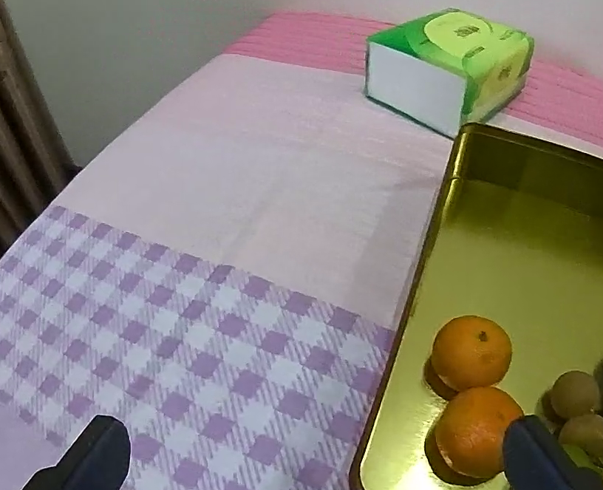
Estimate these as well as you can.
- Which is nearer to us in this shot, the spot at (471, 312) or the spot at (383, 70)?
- Looks like the spot at (471, 312).
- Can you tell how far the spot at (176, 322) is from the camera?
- It's roughly 0.24 m from the lens.
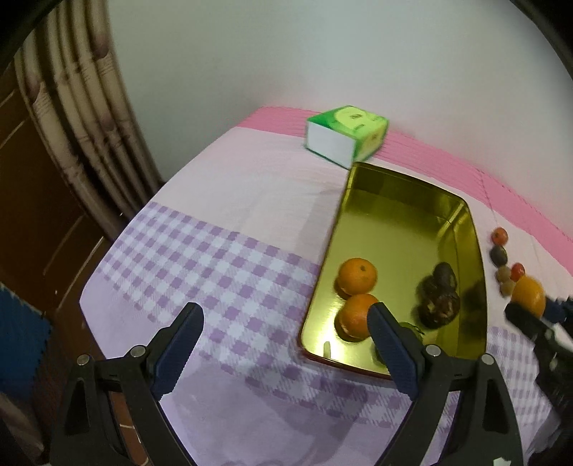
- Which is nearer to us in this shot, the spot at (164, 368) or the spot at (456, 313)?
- Looks like the spot at (164, 368).
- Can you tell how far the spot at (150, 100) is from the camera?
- It's roughly 0.61 m from the lens.
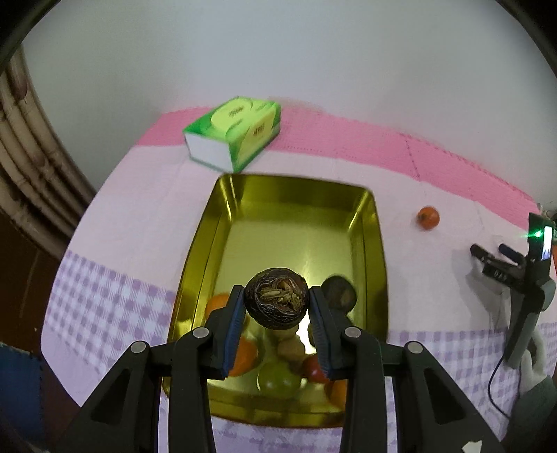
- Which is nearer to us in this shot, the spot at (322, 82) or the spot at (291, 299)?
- Looks like the spot at (291, 299).
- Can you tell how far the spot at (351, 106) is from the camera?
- It's roughly 0.36 m from the lens.
